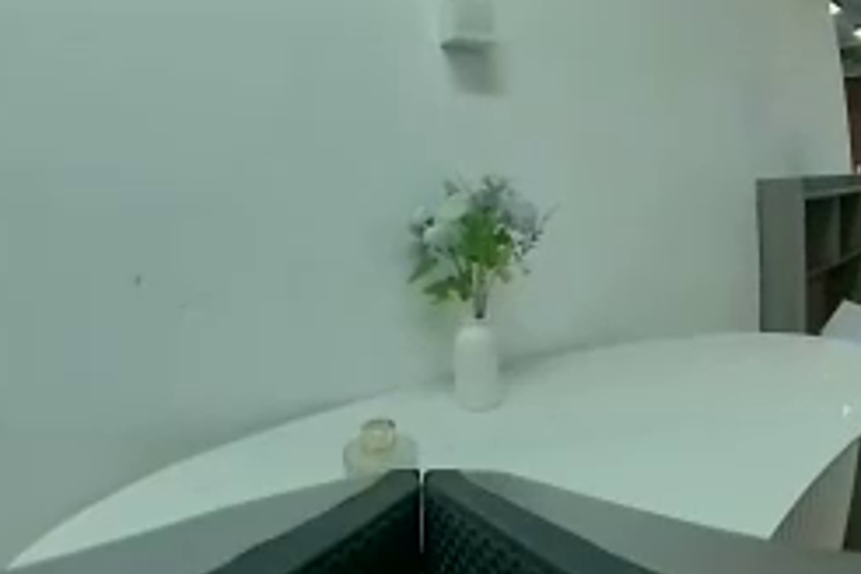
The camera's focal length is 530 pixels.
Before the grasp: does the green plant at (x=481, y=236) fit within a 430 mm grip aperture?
Yep
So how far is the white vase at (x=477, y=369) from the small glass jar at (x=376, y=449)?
275 mm
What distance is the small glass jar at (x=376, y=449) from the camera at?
429 mm
